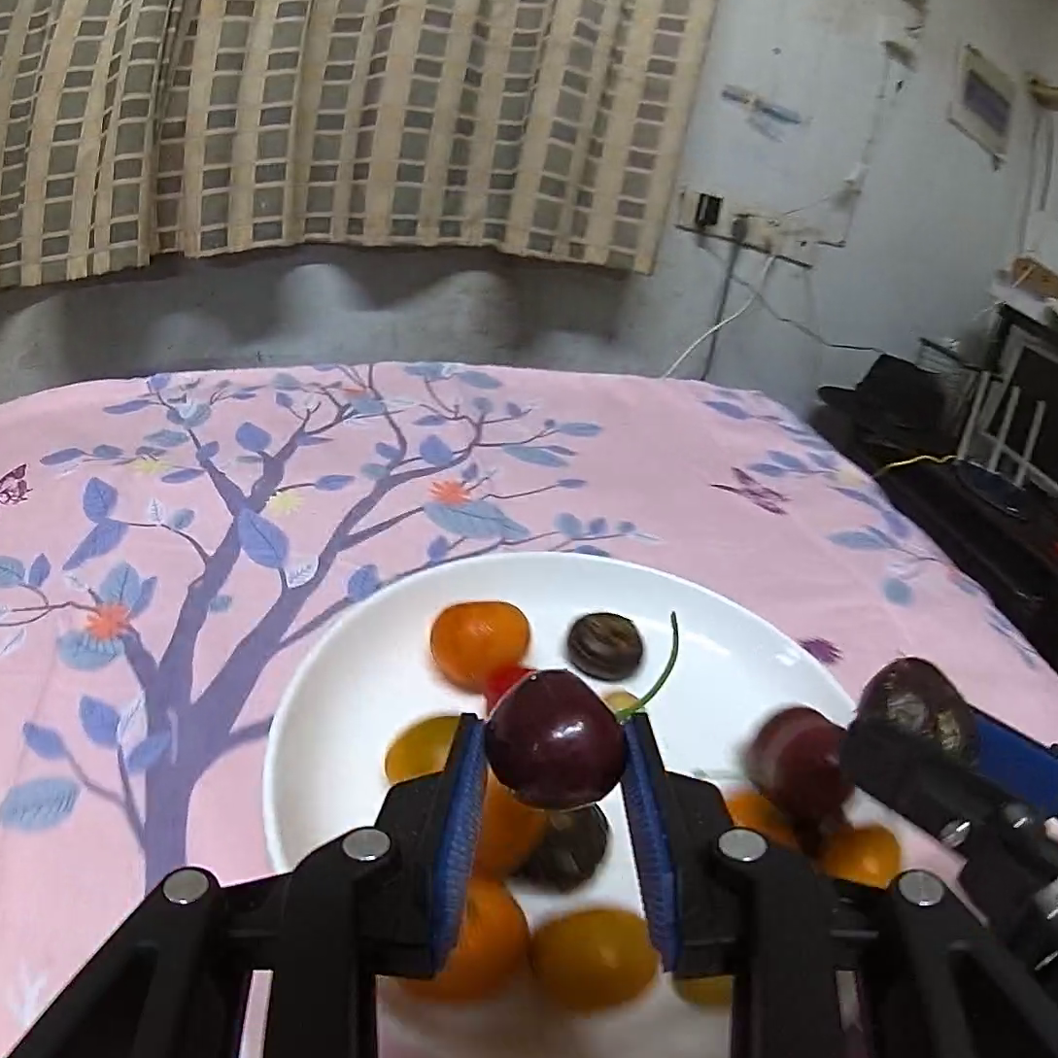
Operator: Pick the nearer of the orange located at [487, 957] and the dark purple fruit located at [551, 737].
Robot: dark purple fruit
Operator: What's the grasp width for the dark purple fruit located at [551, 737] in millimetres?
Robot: 27
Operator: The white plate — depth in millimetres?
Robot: 241
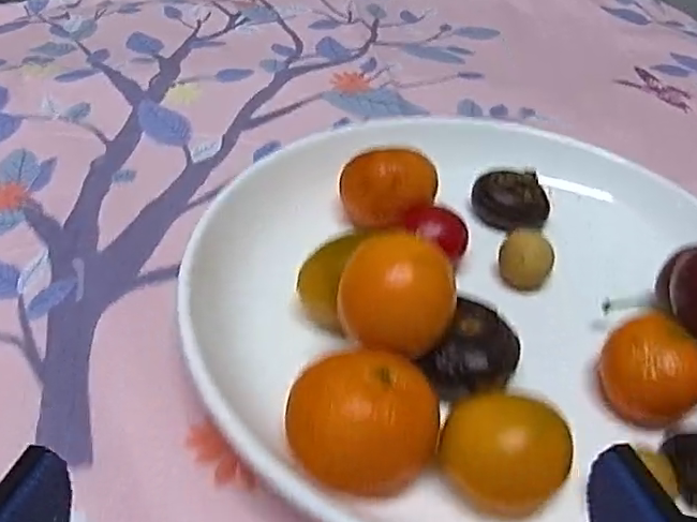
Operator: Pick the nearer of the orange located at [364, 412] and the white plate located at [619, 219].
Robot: orange
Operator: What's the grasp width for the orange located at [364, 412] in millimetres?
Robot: 44
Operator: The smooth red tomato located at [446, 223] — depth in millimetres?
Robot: 271
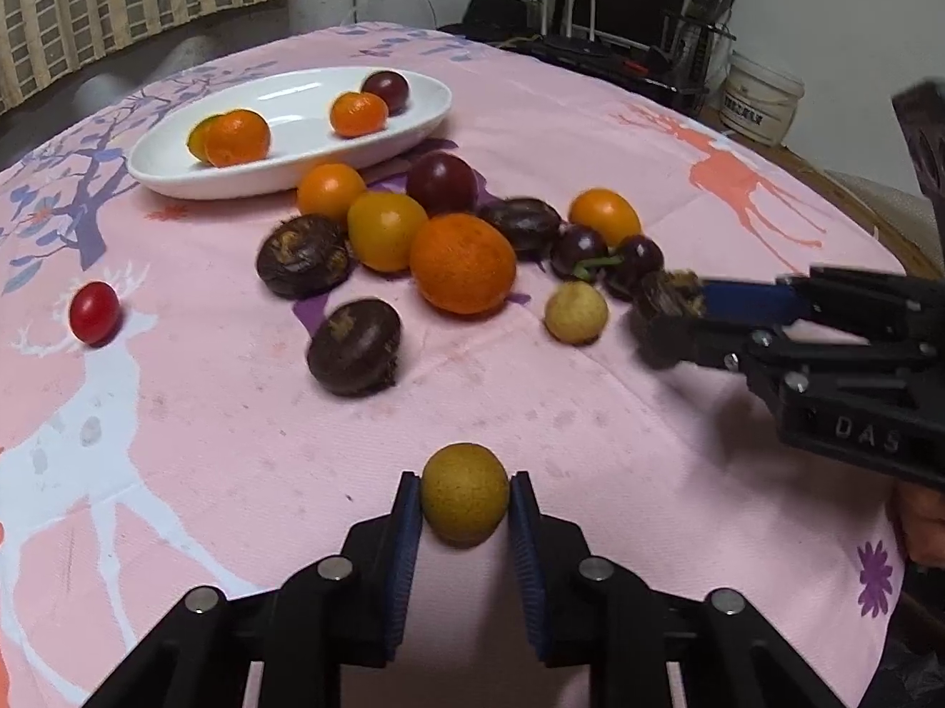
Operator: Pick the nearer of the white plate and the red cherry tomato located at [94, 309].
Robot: red cherry tomato
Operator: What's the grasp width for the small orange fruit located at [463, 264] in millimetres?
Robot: 43
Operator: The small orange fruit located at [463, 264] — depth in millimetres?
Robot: 162
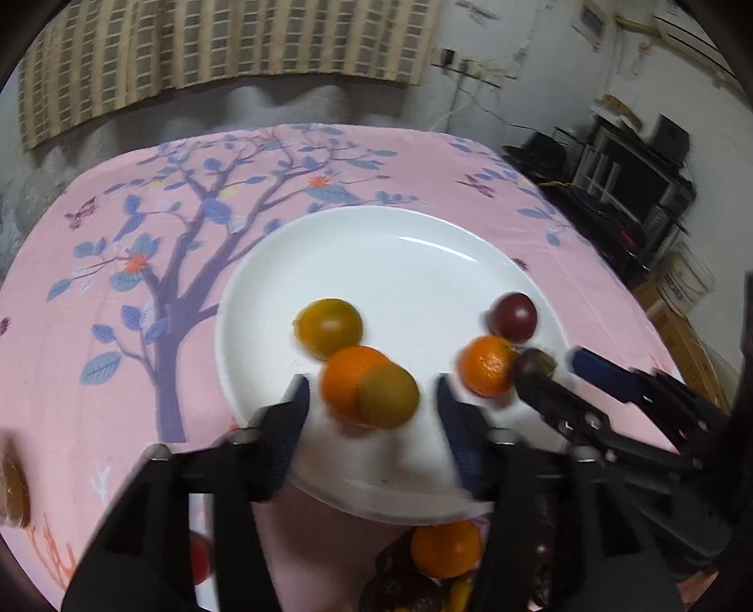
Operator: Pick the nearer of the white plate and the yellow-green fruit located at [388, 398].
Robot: yellow-green fruit
